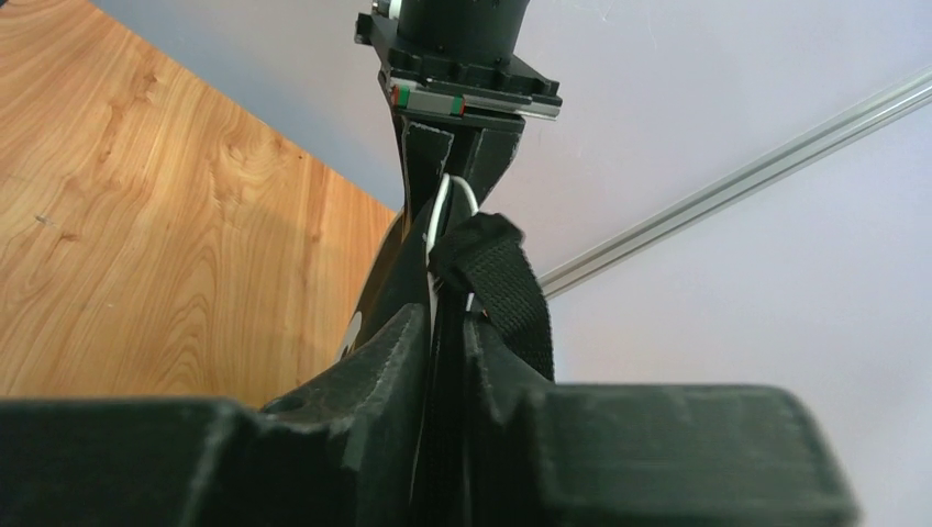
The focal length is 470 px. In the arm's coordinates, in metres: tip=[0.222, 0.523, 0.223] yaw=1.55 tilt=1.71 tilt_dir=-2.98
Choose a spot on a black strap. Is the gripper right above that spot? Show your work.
Black strap: at (512, 295)
Spot straight below the gripper: (127, 509)
Gap right in the image ≈ -0.001 m
Gap up in the image ≈ -0.011 m, after correcting for the viewing angle (in raw pixels, the point is above the landing spot)
Image right, in the arm's axes = (cos(yaw), sin(yaw)) = (cos(1.55), sin(1.55)) = (0.021, 1.000)
Image up, in the arm's axes = (-sin(yaw), cos(yaw)) = (-1.000, 0.021)
Move = gap right × image right + gap up × image up = -0.001 × (0.021, 1.000) + (-0.011) × (-1.000, 0.021) = (0.011, -0.001) m
New position = tip + move = (0.222, 0.523) + (0.011, -0.001) = (0.233, 0.522) m
Distance to move = √(0.011² + (-0.001)²) = 0.011 m
Lined up (within 0.02 m)? 0.011 < 0.02, so yes
